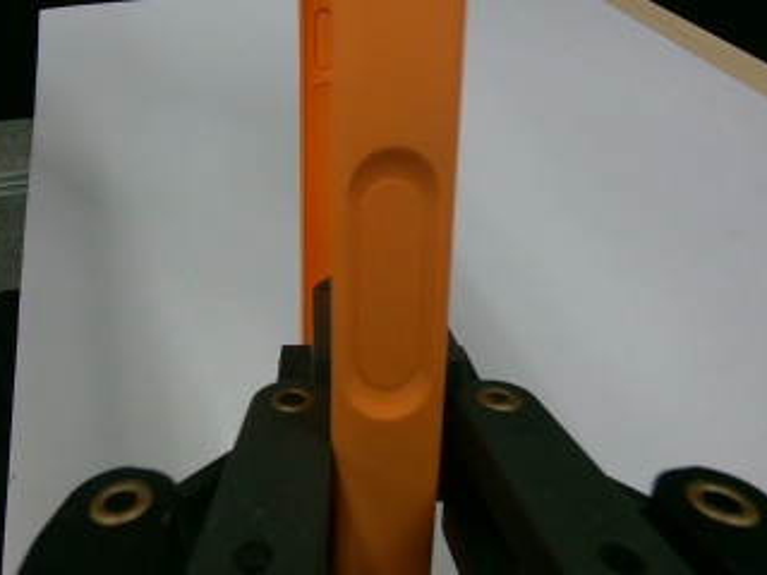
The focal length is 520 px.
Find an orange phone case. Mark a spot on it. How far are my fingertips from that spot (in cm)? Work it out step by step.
Where the fingertips would meet: pixel (363, 316), depth: about 11.2 cm
Orange phone case: pixel (396, 37), depth: about 5.0 cm
Forward = object depth - fingertip depth = 5.0 - 11.2 = -6.2 cm
Right of the fingertips: about -0.2 cm
Down from the fingertips: about -3.0 cm
Straight-line distance = sqrt(forward^2 + right^2 + down^2) = sqrt((-6.2)^2 + (-0.2)^2 + (-3.0)^2) = 6.9 cm
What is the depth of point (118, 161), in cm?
29.9
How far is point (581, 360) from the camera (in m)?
0.219
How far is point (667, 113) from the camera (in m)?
0.353
